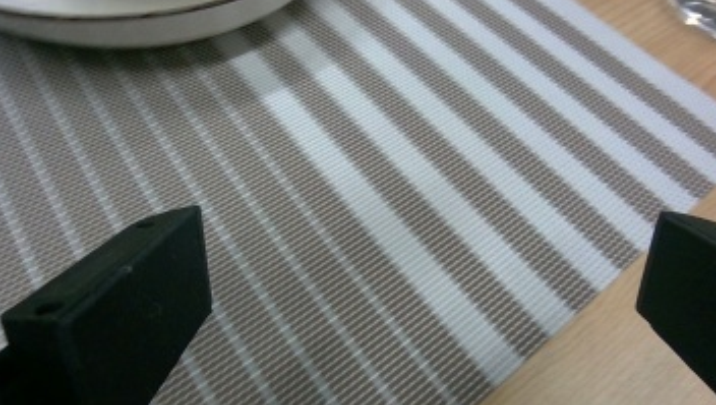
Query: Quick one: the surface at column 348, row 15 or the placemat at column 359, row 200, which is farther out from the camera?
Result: surface at column 348, row 15
